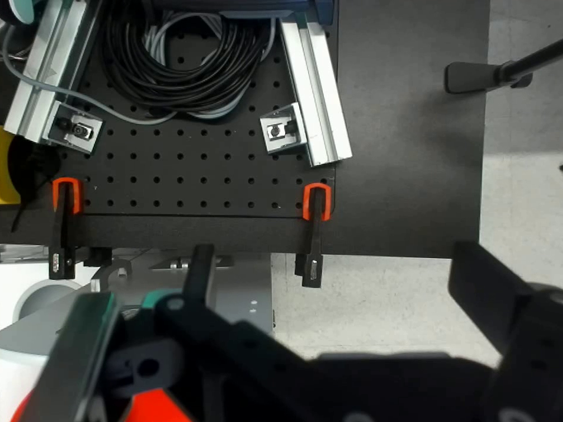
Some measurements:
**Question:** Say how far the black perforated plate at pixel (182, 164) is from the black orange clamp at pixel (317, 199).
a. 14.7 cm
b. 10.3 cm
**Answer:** a.

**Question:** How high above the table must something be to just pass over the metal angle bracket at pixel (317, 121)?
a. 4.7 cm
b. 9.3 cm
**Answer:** a.

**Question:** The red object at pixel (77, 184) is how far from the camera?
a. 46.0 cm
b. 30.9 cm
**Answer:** a.

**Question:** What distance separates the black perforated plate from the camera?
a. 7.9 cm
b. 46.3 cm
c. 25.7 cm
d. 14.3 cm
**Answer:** b.

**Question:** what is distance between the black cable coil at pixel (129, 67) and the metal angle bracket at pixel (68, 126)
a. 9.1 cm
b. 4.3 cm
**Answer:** a.

